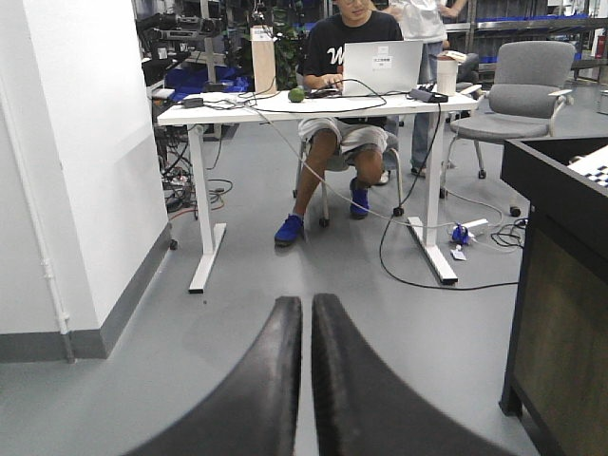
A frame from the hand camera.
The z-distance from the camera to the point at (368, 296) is 1839 mm.
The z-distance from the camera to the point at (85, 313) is 1553 mm.
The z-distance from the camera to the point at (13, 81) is 1279 mm.
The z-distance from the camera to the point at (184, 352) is 1587 mm.
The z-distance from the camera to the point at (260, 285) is 1966 mm.
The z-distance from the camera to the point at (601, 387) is 881 mm.
